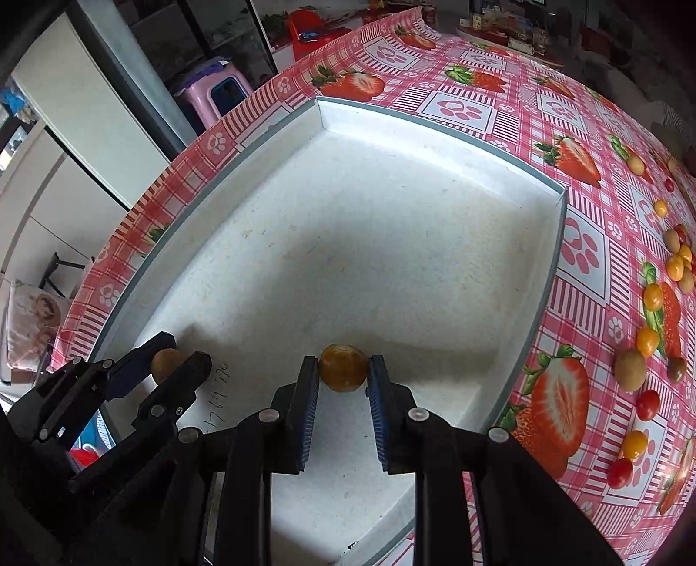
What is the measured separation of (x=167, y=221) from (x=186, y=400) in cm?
14.2

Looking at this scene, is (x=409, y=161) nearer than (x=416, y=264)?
No

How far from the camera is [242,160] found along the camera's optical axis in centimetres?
17.0

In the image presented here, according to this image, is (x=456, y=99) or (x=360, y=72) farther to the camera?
(x=360, y=72)

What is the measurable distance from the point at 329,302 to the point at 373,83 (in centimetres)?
27.6

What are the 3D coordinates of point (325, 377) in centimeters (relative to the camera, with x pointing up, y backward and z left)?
(-3.7, -12.2, 0.7)

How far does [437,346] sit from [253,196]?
167mm

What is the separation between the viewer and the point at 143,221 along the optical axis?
0.156m

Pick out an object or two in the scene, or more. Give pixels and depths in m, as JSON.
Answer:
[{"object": "strawberry tablecloth", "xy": [461, 109], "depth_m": 0.203}, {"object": "small orange fruit", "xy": [344, 368], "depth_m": 0.118}, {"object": "shallow white tray", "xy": [435, 126], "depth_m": 0.148}, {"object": "round brown fruit", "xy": [168, 364], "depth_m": 0.124}]

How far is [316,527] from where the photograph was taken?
102 mm

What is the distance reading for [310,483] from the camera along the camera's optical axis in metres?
0.112

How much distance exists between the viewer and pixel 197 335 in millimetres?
152

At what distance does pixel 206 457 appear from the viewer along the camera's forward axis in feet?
0.207

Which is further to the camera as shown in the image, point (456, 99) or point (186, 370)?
point (456, 99)

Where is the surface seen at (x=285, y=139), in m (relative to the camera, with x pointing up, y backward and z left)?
(0.129, -0.189, 0.046)

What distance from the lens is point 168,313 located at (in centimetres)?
16.4

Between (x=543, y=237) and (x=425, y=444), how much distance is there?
0.503 feet

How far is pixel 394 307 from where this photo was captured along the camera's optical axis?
0.455 ft
